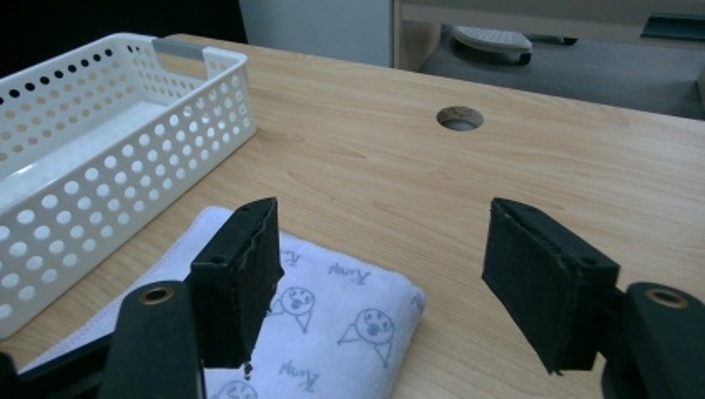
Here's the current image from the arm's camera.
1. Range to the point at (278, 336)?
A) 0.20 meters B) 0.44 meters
A
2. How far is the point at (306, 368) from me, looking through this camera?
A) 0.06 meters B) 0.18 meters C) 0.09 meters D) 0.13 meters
B
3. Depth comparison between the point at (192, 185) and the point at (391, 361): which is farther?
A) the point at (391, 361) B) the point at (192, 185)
B
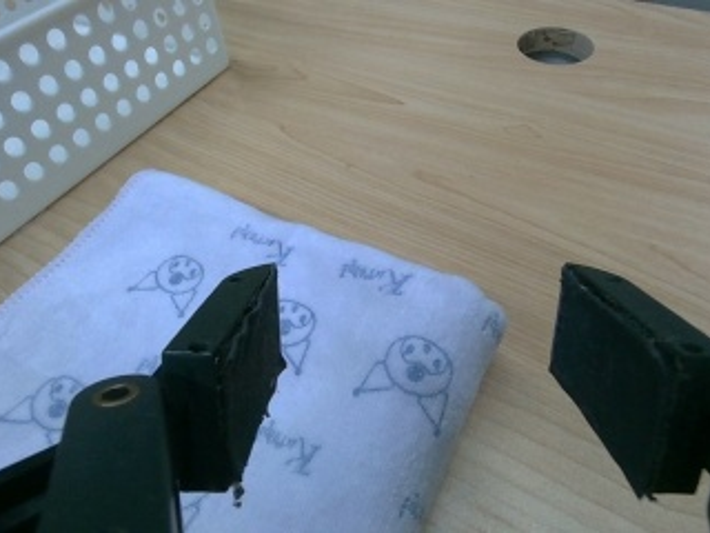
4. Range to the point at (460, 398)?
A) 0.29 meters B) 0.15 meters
B
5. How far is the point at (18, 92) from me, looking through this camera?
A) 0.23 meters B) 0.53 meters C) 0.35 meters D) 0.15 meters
A
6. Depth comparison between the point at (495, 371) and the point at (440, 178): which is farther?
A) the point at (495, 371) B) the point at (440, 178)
B
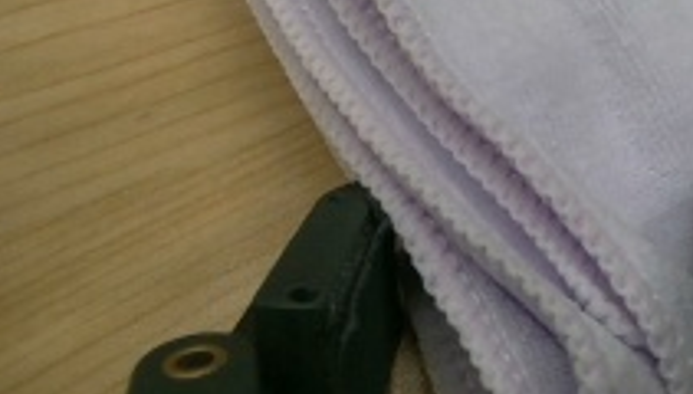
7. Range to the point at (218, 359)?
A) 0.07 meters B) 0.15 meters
A
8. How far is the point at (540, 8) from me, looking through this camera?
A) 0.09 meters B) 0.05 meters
A
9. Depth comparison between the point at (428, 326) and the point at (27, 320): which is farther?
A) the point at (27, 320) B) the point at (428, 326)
A
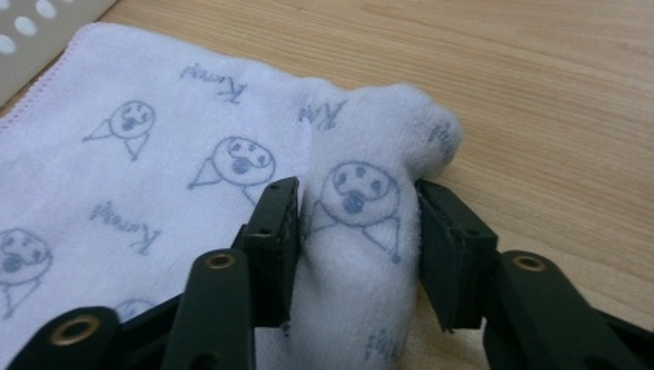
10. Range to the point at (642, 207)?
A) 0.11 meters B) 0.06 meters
A
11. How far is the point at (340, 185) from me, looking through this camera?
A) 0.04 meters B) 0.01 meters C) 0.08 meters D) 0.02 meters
C
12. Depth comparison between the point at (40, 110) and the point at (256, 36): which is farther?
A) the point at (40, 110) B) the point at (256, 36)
B
